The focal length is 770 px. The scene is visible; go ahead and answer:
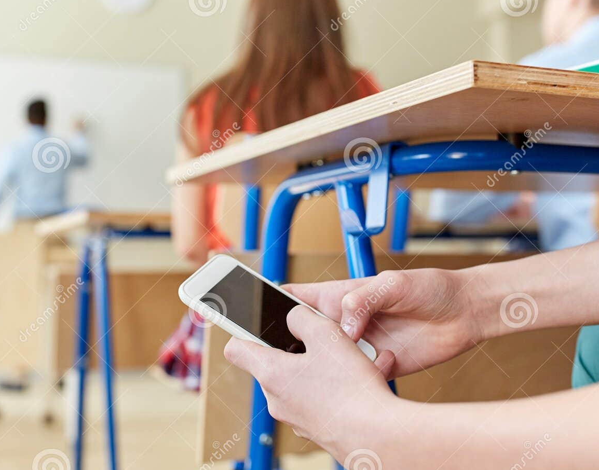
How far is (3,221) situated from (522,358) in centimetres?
426

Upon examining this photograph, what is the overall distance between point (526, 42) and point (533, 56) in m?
4.27

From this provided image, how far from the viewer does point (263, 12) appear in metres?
1.76

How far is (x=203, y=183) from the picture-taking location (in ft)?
4.01

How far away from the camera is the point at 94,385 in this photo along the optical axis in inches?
173

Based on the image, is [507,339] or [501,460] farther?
[507,339]

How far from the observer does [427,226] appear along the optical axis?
2.97 meters

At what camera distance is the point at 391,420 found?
52 cm

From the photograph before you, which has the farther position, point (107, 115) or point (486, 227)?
point (107, 115)

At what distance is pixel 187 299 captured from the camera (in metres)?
0.72

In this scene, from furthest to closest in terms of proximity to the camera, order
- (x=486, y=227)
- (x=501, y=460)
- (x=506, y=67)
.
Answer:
(x=486, y=227), (x=506, y=67), (x=501, y=460)

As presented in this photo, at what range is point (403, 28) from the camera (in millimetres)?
5829

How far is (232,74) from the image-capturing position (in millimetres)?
1662

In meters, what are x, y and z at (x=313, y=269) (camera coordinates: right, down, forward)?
(0.02, 0.05, 1.08)

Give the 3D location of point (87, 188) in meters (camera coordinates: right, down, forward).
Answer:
(-1.37, -0.30, 5.00)

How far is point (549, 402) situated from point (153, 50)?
197 inches

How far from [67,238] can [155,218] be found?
9.90 ft

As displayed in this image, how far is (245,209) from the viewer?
140 centimetres

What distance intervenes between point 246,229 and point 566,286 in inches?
28.5

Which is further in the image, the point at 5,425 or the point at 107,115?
the point at 107,115

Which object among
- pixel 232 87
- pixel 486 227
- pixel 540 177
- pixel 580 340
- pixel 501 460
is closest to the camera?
pixel 501 460

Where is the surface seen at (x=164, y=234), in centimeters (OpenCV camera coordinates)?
(-36, 0, 207)

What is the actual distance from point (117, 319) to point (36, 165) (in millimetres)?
2593
